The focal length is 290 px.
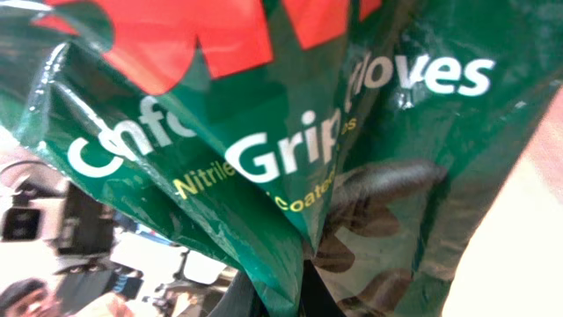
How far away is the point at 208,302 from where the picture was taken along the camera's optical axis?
1.754ft

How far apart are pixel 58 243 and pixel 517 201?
0.491m

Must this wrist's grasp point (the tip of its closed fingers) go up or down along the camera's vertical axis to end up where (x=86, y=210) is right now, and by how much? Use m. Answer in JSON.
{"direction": "down", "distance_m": 0.041}

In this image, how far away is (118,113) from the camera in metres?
0.064

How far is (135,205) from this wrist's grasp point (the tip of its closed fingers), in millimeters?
48

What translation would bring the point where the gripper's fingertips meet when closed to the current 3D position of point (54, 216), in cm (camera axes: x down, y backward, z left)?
(4.2, -27.8, 29.5)

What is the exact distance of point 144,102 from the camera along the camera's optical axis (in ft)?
0.214

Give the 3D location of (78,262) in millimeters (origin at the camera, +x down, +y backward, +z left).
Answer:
(143, -383, 271)

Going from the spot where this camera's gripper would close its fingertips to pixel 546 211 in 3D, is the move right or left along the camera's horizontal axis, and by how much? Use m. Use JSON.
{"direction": "right", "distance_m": 0.161}

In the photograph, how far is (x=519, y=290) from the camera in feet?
0.551

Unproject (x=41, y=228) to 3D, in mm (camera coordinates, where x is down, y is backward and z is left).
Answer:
(91, -360, 302)

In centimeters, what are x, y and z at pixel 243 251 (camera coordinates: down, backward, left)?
(2.3, -7.0, 0.9)

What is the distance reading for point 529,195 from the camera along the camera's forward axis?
18.2 cm

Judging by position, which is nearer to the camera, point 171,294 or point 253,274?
point 253,274

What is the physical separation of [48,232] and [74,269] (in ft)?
0.192

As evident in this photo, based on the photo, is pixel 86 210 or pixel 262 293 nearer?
pixel 262 293

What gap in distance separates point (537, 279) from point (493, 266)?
25mm

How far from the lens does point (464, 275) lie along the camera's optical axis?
20.1 cm

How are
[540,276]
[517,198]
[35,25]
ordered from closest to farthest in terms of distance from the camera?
[35,25] < [540,276] < [517,198]

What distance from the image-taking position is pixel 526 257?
0.171 m

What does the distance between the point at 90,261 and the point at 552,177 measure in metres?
0.503

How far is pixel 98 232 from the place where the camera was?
41.0 centimetres

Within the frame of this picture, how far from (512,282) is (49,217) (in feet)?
1.586

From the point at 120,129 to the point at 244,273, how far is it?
0.154ft

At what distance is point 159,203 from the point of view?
0.077 metres

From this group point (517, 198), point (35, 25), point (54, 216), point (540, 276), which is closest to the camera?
point (35, 25)

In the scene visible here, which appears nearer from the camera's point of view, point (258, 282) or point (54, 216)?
point (258, 282)
